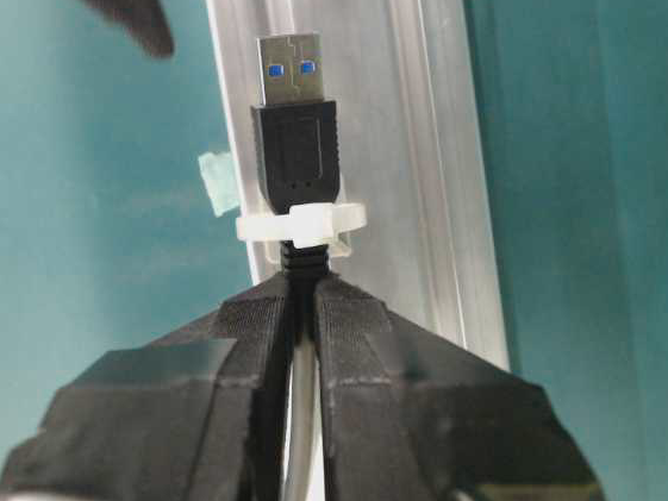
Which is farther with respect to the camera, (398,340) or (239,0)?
(239,0)

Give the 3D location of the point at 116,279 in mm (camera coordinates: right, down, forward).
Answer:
(-59, 8, 208)

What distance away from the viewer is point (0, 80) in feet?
0.659

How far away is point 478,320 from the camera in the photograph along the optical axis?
20.3 cm

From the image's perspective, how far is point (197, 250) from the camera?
20.9cm

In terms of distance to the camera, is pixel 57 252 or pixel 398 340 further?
pixel 57 252

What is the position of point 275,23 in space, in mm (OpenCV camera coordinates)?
(-14, -55, 189)

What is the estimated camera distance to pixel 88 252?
20.7cm

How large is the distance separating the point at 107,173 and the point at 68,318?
1.61 inches

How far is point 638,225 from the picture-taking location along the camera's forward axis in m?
0.218

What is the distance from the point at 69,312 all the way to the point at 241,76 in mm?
79

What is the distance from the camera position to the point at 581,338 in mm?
219

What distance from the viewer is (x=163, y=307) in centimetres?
20.9

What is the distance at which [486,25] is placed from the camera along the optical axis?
21.0 cm

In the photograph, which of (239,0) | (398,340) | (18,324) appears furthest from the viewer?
(18,324)

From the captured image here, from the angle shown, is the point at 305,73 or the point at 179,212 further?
the point at 179,212

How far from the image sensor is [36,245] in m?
0.205

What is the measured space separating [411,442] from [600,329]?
159 millimetres

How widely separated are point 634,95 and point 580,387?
8.2 cm

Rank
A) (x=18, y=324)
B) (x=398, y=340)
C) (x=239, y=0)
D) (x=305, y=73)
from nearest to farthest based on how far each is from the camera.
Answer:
(x=398, y=340) < (x=305, y=73) < (x=239, y=0) < (x=18, y=324)

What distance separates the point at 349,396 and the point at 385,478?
0.62 inches

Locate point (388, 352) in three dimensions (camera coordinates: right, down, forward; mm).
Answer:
(7, 13, 99)

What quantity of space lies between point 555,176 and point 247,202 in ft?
0.279
